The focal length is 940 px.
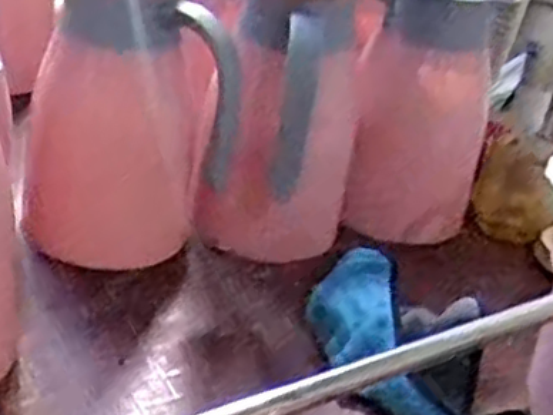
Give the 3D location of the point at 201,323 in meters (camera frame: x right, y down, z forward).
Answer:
(-0.058, 0.090, 0.731)

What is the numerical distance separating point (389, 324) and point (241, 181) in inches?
7.44

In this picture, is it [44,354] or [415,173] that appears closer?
[44,354]

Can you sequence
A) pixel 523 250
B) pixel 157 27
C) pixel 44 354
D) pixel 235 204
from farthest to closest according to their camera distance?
pixel 523 250, pixel 235 204, pixel 157 27, pixel 44 354

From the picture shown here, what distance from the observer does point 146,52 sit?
750 mm

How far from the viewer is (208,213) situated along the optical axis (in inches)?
32.99

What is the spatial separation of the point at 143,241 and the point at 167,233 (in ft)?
0.077

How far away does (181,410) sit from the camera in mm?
639

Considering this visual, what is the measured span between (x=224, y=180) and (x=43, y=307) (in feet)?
0.652

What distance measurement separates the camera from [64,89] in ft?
2.490

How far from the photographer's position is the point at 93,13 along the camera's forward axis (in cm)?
71.6

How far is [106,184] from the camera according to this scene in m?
0.821

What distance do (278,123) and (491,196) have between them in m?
0.278

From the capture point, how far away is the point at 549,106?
121.0 centimetres

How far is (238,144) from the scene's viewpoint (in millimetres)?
813

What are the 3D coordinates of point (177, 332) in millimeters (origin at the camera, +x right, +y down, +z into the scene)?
(-76, 96, 715)

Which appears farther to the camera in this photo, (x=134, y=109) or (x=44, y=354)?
(x=134, y=109)

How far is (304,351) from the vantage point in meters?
0.713

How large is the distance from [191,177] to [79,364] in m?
0.231

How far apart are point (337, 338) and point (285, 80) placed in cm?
20.3

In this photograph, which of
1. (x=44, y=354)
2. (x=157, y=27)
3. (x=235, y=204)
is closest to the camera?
(x=44, y=354)

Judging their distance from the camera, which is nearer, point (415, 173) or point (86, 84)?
point (86, 84)

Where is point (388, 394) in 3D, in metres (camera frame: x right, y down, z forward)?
(0.077, 0.130, 0.660)
